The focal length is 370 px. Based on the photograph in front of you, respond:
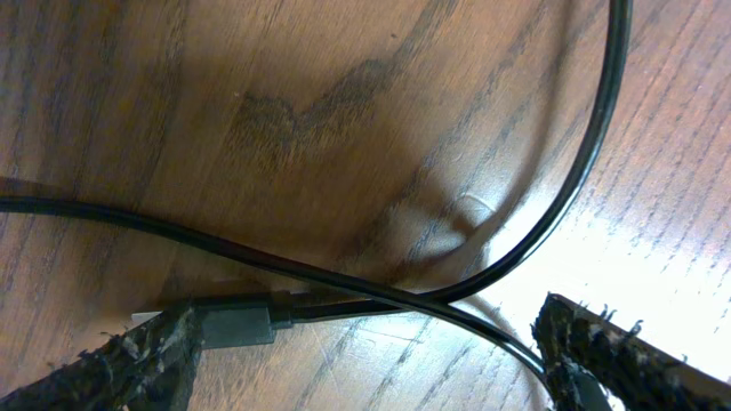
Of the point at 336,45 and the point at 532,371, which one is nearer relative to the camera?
the point at 336,45

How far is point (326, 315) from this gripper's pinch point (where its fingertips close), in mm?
22

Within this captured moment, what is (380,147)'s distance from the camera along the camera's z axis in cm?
10.5

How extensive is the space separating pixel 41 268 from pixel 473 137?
13.2 centimetres

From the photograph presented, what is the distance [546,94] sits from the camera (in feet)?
0.342

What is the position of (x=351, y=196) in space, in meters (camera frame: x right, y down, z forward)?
(-0.003, -0.002, 0.108)

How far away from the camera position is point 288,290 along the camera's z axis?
0.373 feet

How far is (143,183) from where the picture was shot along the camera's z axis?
0.105m

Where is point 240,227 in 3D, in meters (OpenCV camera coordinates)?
(-0.036, 0.007, 0.109)

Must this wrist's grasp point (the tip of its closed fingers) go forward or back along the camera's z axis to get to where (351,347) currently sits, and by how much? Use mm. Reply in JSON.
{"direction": "forward", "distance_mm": 24}

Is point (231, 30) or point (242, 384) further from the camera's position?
point (242, 384)

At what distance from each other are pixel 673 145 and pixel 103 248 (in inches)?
6.72

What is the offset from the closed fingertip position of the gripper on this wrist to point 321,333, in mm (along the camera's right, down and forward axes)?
(-13, 6, 22)

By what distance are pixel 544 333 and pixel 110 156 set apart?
13.0 cm

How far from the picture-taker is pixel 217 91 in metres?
0.100

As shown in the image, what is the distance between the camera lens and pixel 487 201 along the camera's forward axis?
110mm

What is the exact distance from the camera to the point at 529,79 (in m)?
0.103

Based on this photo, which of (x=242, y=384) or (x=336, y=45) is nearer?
(x=336, y=45)

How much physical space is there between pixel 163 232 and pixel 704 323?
0.173m

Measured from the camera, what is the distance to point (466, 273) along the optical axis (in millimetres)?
114

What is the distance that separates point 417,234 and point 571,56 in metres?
0.066

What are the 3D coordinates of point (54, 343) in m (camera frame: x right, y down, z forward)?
(-0.095, 0.043, 0.114)

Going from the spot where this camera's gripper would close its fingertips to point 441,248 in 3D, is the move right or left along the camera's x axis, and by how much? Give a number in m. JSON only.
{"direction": "right", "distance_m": 0.024}

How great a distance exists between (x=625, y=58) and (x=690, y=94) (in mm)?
23

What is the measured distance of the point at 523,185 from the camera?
10.9 centimetres
